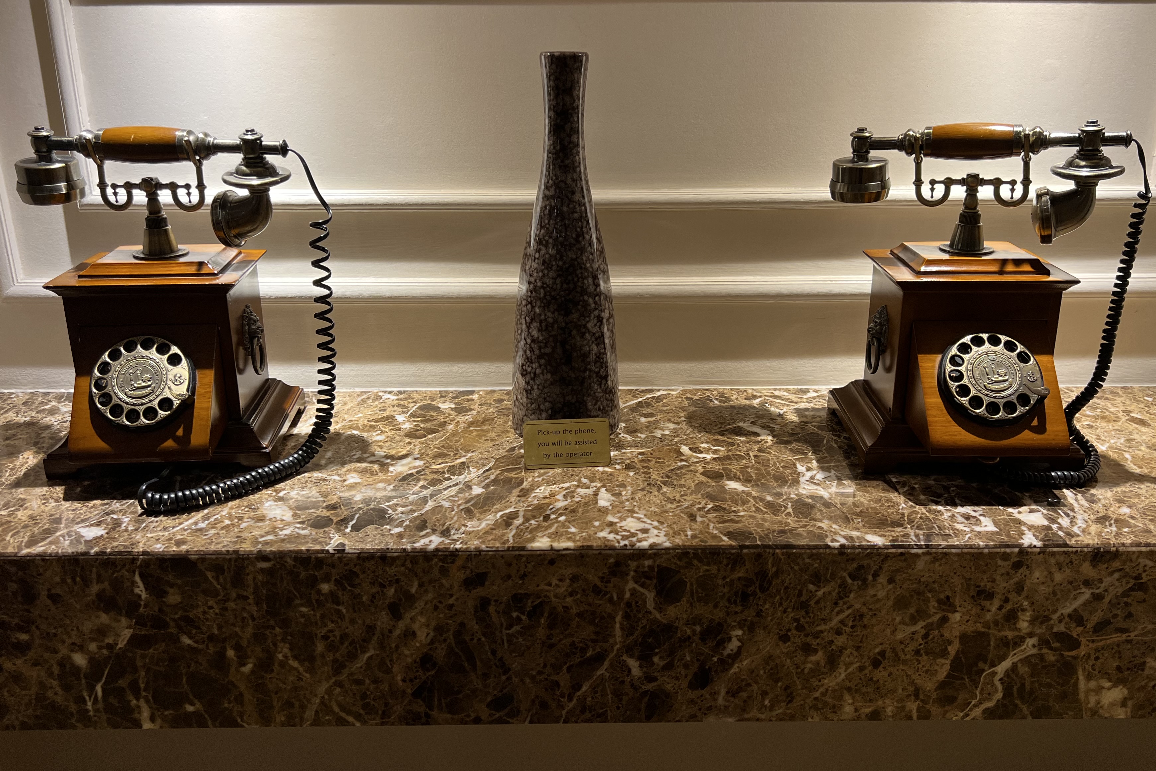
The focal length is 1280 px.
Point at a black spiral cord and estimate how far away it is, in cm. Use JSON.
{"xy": [319, 414], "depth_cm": 115.4}
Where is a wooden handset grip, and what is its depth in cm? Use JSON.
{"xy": [972, 140], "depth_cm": 105.6}
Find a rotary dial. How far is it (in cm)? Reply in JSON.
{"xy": [992, 378], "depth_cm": 105.8}
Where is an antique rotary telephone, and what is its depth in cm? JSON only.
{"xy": [179, 316], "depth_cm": 106.8}
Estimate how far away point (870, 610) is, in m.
1.02
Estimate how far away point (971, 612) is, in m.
1.02
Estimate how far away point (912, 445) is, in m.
1.09
